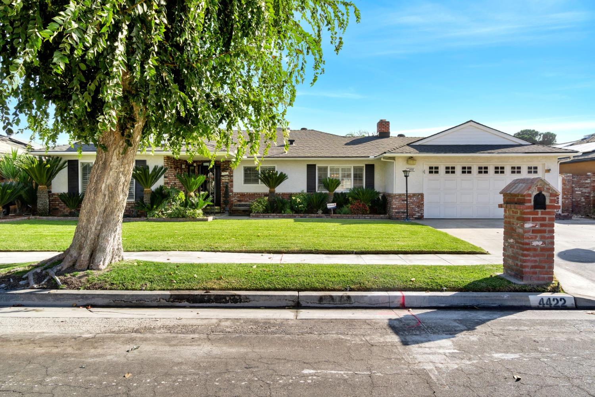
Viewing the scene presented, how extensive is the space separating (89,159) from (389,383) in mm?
17141

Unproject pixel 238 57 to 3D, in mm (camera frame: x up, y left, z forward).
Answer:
(2477, 1043, 6352)

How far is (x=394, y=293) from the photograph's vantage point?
554cm

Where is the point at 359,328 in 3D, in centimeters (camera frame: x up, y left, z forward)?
(-164, -78, 458)

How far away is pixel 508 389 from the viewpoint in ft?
10.2

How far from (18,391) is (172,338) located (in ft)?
4.86

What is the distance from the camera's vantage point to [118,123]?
6.03 meters

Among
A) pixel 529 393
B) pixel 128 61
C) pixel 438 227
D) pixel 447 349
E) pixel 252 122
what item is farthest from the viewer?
pixel 438 227

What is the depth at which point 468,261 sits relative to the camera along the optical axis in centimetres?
752

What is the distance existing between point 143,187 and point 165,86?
36.7 ft

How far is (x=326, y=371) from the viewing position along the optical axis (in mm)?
3406

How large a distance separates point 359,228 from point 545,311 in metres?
6.66

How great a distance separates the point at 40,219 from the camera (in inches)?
585

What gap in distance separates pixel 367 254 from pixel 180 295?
4.39 m

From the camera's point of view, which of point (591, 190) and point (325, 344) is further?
point (591, 190)

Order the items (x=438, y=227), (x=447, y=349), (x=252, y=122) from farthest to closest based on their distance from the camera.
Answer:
(x=438, y=227) > (x=252, y=122) > (x=447, y=349)

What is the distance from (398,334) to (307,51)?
562 centimetres

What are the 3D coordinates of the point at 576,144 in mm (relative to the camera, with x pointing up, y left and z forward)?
(3703, -19267, 24969)

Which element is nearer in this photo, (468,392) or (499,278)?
(468,392)

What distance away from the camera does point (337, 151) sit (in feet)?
59.4

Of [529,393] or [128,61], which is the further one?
[128,61]

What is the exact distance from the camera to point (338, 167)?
58.8 ft

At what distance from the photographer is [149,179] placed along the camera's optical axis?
15320 mm
